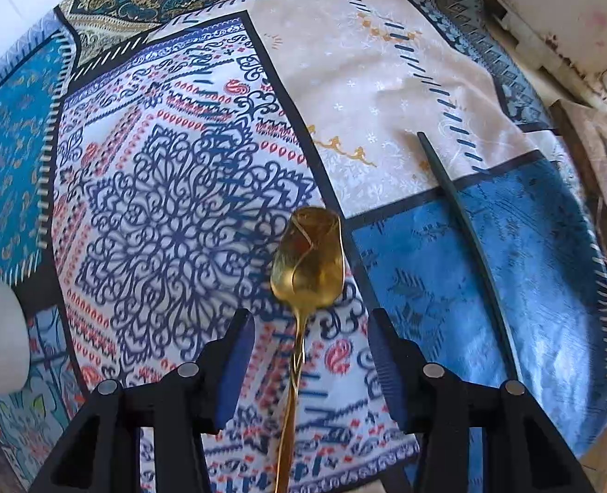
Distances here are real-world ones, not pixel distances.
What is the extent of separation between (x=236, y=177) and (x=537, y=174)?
0.658 feet

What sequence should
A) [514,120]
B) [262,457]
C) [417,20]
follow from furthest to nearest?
[417,20], [514,120], [262,457]

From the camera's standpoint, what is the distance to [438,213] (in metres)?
0.146

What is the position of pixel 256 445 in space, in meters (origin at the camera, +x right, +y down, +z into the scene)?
(-0.025, 0.101, 0.118)

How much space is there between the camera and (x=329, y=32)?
0.560 feet

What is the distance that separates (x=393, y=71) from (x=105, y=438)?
0.236 meters

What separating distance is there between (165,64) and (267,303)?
0.185 meters

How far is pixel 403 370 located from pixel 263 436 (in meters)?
0.088

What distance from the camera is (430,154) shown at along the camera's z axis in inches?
5.88

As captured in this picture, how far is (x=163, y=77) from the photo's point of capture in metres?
0.157

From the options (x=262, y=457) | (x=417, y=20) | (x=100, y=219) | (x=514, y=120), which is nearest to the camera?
(x=262, y=457)

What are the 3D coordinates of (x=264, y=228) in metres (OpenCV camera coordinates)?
(-0.019, -0.009, 0.138)

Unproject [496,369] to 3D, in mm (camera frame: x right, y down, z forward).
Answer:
(114, 74, 129)

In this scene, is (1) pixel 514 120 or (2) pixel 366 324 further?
(1) pixel 514 120

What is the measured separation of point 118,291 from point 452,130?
223mm

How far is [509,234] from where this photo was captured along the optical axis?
0.145 meters

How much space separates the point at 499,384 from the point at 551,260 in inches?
3.70

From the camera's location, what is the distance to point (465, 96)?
16.2 cm

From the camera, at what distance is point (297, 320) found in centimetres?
13.0

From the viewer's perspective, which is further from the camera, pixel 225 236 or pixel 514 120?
pixel 514 120

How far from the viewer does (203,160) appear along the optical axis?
14.4cm

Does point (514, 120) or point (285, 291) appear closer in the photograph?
point (285, 291)

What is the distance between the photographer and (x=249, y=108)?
15.3 centimetres
